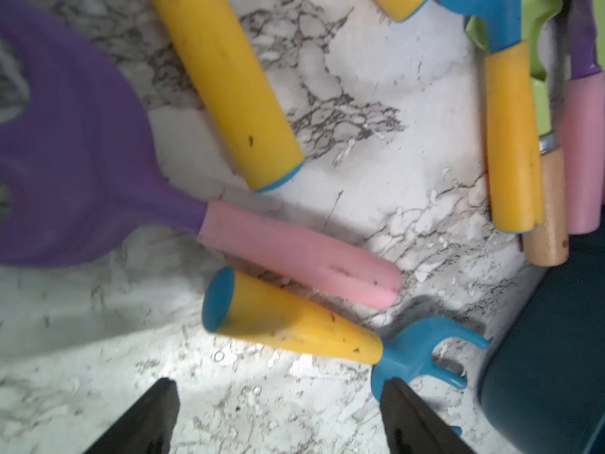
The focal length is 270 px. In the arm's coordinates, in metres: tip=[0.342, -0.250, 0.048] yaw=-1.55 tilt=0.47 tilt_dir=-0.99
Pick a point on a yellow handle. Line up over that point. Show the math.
Yellow handle: pixel (516, 188)
Going straight down, the gripper lands at: (244, 333)
Error right in the picture ~ 0.156 m
Error up in the picture ~ 0.063 m
Picture right, in the arm's axes = (cos(yaw), sin(yaw)) = (cos(-1.55), sin(-1.55)) = (0.021, -1.000)
Picture up, in the arm's axes = (-sin(yaw), cos(yaw)) = (1.000, 0.021)
Move = error right * picture right + error up * picture up = 0.156 * (0.021, -1.000) + 0.063 * (1.000, 0.021) = (0.066, -0.155) m
Target = tip + move = (0.342, -0.250) + (0.066, -0.155) = (0.408, -0.405) m
Distance to move = sqrt(0.066**2 + (-0.155)**2) = 0.168 m
Lined up before the move (within 0.02 m)? 0.168 >= 0.02, so no
